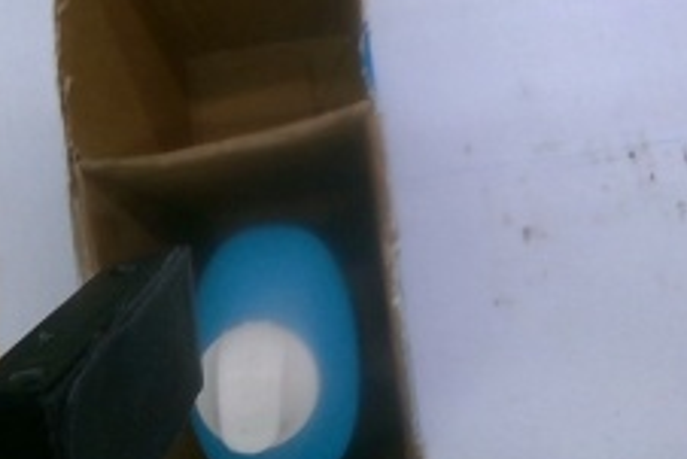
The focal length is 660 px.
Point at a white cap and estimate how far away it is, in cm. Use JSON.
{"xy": [256, 399], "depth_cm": 19.2}
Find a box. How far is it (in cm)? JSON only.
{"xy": [220, 107], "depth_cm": 37.5}
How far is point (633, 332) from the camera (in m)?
0.37
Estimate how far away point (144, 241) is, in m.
0.26
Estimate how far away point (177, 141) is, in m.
0.34
